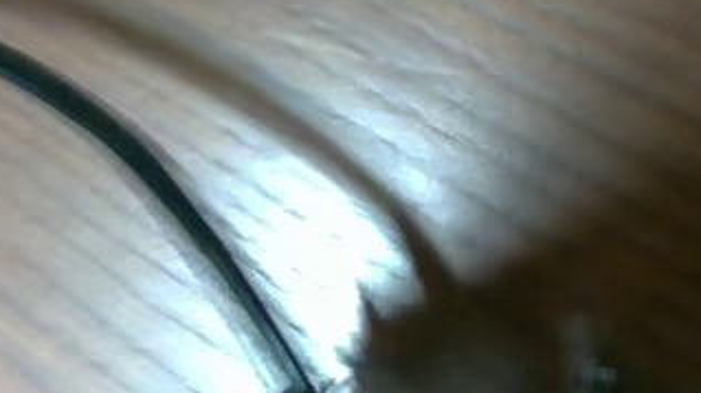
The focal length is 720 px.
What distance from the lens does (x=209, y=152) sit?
0.11m

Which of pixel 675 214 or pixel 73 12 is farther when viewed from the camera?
pixel 73 12

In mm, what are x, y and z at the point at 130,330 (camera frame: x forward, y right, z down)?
(120, -35, 22)

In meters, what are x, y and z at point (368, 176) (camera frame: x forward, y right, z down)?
(0.098, 0.003, -0.003)

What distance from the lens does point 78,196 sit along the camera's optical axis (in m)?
0.12

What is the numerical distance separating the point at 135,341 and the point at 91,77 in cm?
4.2

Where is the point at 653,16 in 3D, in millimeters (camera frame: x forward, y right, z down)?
(80, 36, -21)

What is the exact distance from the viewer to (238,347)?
0.370 ft

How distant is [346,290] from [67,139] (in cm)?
5.1

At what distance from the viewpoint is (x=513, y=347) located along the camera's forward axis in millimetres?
95

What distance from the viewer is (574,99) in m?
0.09

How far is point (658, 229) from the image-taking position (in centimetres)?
8.5

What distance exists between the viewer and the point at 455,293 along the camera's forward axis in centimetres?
9.7

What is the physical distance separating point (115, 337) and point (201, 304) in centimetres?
1.8

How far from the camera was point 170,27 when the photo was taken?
10.5 cm

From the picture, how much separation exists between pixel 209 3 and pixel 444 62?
0.115 feet

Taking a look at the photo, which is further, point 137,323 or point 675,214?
point 137,323

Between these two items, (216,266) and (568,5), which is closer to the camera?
(568,5)

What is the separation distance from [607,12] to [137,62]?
6.7cm

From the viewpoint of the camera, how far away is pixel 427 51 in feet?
0.30
